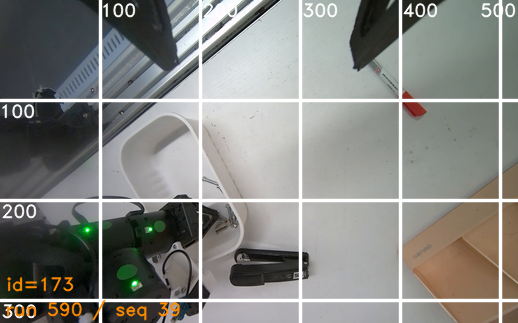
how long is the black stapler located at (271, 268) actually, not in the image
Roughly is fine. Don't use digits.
Fifteen centimetres
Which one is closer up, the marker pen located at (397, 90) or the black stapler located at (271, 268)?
The marker pen
